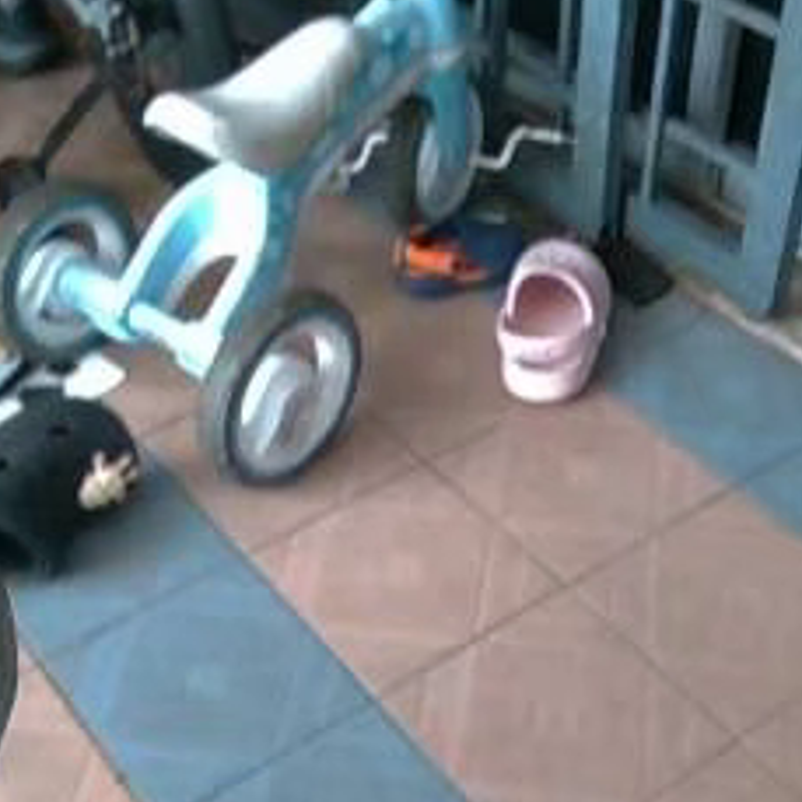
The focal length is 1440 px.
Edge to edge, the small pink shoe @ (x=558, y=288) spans 0.1 meters.
